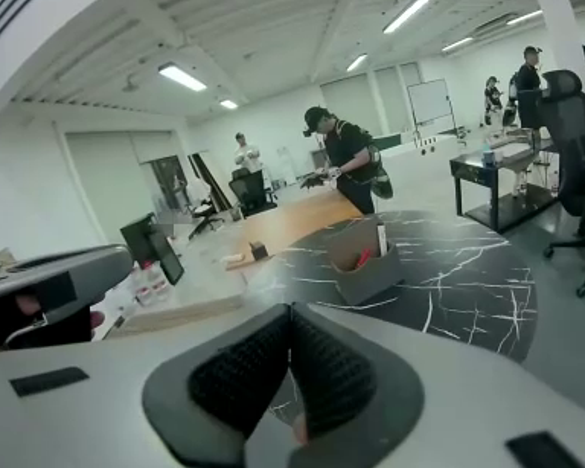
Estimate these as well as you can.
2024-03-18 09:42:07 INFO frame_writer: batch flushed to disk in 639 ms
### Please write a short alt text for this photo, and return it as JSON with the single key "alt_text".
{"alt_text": "Wide-angle view from a gripper in a bright white workspace with people, tables and office chairs."}

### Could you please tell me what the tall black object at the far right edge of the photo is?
It is a black office chair.

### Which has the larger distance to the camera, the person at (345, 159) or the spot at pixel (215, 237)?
The spot at pixel (215, 237)

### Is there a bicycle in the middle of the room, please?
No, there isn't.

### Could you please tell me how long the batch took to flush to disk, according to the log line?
639 ms

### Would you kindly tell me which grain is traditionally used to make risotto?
Rice, often Arborio.

